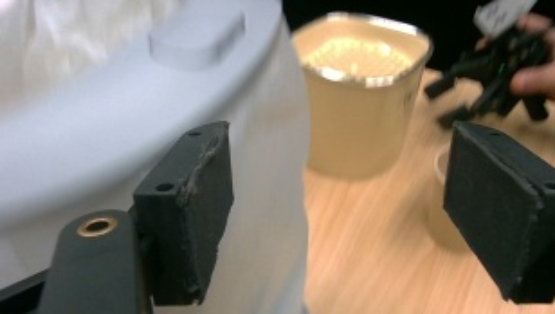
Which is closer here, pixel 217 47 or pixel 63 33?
pixel 217 47

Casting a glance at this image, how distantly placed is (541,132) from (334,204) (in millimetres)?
313

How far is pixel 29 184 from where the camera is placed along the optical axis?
94 mm

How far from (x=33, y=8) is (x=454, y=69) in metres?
0.44

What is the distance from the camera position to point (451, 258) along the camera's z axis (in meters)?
0.35

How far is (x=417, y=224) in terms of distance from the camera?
1.271 ft

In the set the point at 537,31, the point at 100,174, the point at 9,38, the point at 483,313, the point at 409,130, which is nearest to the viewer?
the point at 100,174

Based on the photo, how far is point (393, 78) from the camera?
1.144ft

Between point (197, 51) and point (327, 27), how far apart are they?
35.8cm

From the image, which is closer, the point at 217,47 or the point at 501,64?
the point at 217,47

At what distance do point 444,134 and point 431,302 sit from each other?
256 millimetres

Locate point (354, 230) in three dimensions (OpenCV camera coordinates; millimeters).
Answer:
(77, 73, 386)

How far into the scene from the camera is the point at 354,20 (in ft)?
1.48

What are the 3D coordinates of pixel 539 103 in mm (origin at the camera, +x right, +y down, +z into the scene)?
(301, -61, 422)

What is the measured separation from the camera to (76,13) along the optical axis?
225mm

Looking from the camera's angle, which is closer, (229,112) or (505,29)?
(229,112)

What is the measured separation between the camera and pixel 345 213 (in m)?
0.40

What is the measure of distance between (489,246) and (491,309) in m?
0.29

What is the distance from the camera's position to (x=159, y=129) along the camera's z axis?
0.332ft

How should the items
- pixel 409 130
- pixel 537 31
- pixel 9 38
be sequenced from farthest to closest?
pixel 409 130
pixel 537 31
pixel 9 38

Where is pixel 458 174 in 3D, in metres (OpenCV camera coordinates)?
(0.046, 0.004, 0.095)

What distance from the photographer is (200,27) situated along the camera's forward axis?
13.2 centimetres
